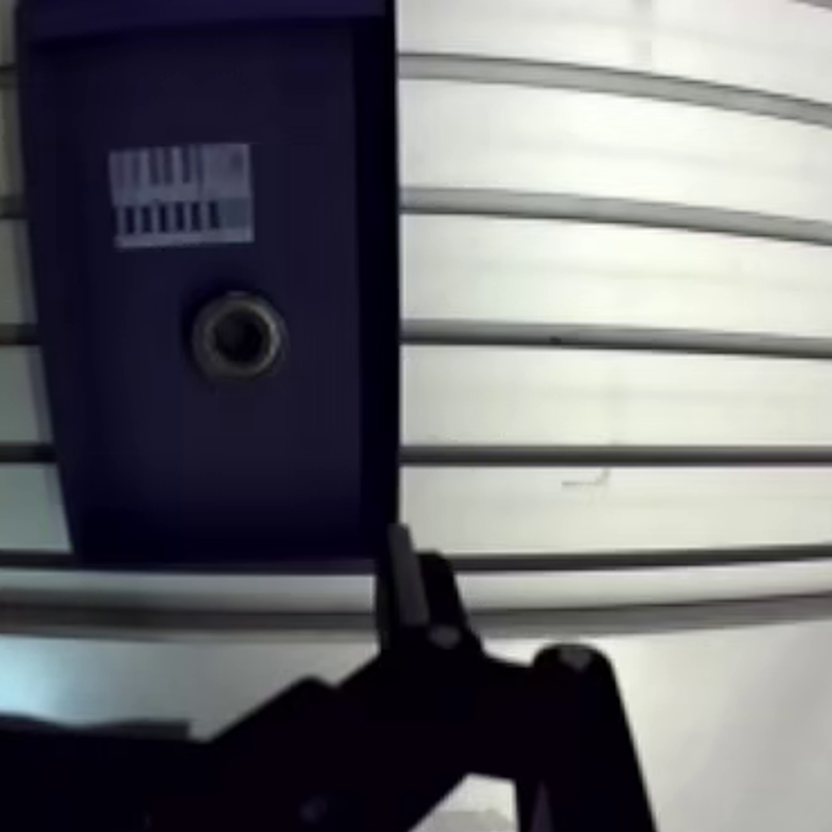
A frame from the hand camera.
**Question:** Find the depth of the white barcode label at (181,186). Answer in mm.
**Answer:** I'd estimate 295 mm.

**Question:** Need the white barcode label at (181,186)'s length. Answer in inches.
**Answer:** I'd put the white barcode label at (181,186) at 2.0 in.

